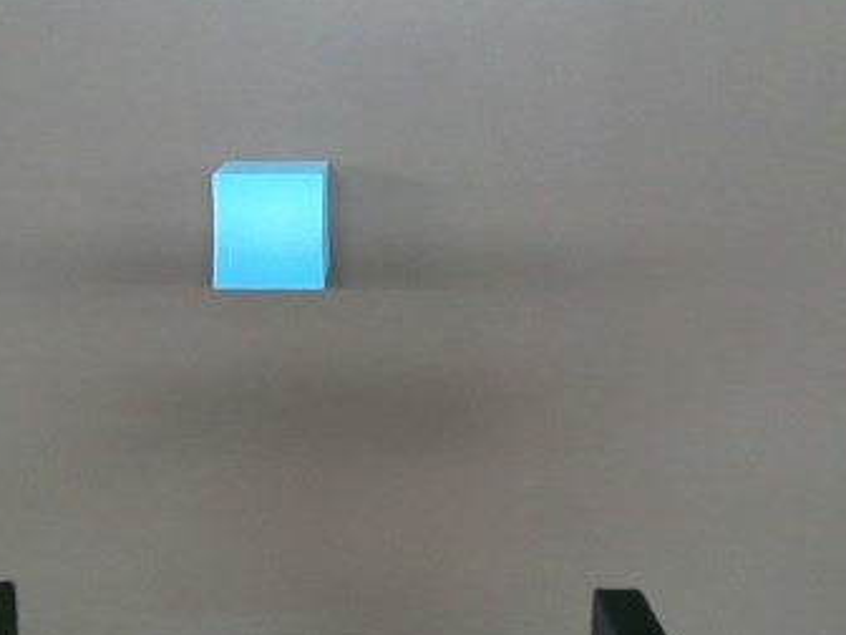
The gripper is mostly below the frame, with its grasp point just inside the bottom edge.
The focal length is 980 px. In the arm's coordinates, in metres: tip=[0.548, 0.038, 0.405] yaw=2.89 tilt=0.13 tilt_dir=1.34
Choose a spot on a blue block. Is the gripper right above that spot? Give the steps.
Blue block: at (275, 230)
Where the gripper would land: (349, 194)
Gap right in the picture ≈ -0.037 m
Gap up in the picture ≈ -0.008 m
Picture right, in the arm's axes = (cos(yaw), sin(yaw)) = (cos(2.89), sin(2.89)) = (-0.969, 0.249)
Picture up, in the arm's axes = (-sin(yaw), cos(yaw)) = (-0.249, -0.969)
Move = gap right * picture right + gap up * picture up = -0.037 * (-0.969, 0.249) + (-0.008) * (-0.249, -0.969) = (0.038, -0.001) m
Goal = tip + move = (0.548, 0.038) + (0.038, -0.001) = (0.586, 0.037) m
Length of the move = sqrt(0.038^2 + (-0.001)^2) = 0.038 m
Lined up (within 0.02 m)? 0.038 >= 0.02, so no
